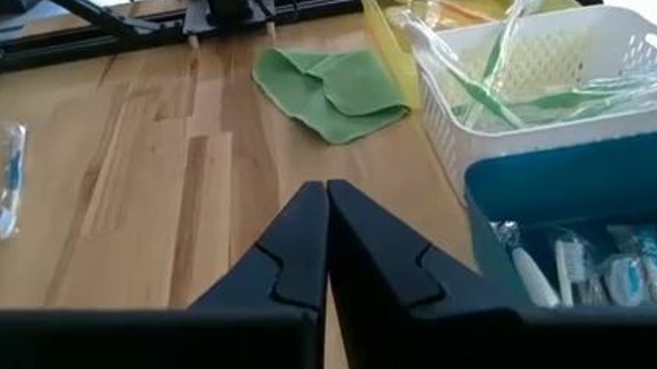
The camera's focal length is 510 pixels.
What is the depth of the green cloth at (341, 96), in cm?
54.9
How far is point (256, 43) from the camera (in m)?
0.67
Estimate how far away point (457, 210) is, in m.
0.40
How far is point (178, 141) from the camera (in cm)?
52.4
